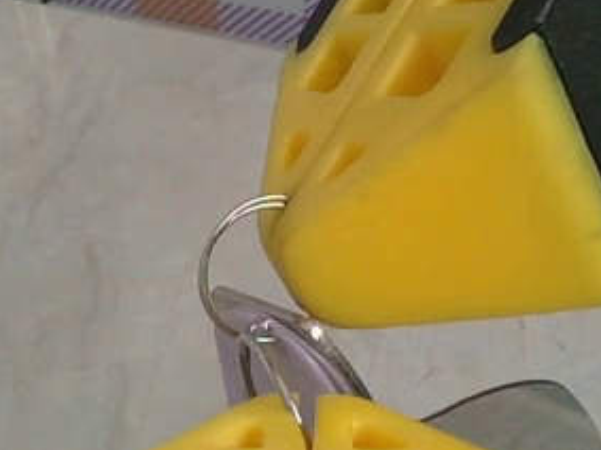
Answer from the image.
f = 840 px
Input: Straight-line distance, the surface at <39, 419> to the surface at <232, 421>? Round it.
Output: 16 in
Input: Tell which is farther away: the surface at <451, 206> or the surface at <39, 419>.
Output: the surface at <39, 419>
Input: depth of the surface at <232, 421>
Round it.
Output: 3 in
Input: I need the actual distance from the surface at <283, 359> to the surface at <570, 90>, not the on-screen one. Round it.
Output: 2 in
